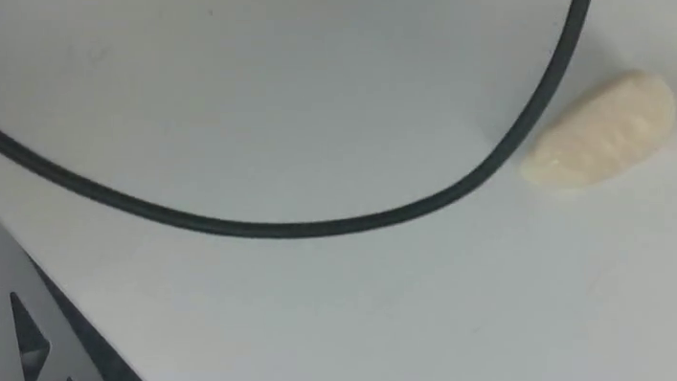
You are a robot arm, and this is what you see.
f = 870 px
estimated depth of the spot at pixel column 598, row 321 (cm) = 30.1
distance camera to the spot at pixel column 347, row 61 (cm) = 37.5
the spot at pixel column 261, row 103 distance from lens (cm) = 39.0
the spot at pixel column 485, row 280 depth value (cm) = 32.3
distance from camera to the spot at pixel column 658, row 5 (cm) = 32.1
